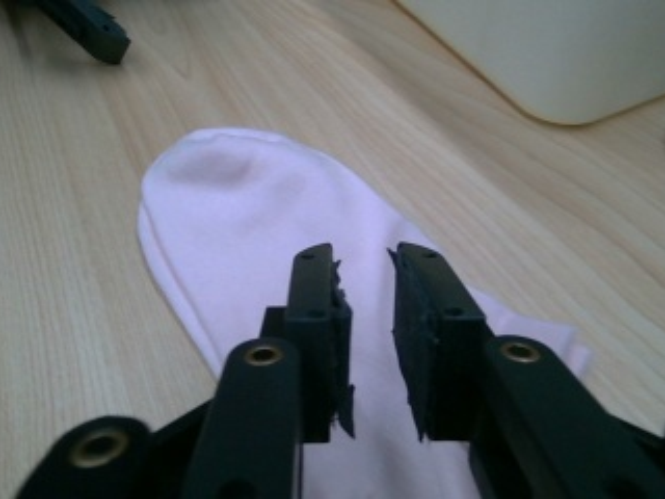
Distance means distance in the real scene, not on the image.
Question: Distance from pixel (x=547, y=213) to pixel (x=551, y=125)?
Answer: 5.4 cm

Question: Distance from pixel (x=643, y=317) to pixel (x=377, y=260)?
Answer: 9.0 cm

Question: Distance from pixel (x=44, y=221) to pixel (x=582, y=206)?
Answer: 21.3 cm

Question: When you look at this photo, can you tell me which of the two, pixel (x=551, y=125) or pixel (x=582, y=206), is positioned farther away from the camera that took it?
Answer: pixel (x=551, y=125)

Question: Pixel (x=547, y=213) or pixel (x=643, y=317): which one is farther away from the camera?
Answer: pixel (x=547, y=213)

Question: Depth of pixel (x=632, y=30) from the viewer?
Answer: 16.4 cm

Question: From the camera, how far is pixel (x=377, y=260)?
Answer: 15.8 cm

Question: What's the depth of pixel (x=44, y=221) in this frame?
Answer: 17.8 cm

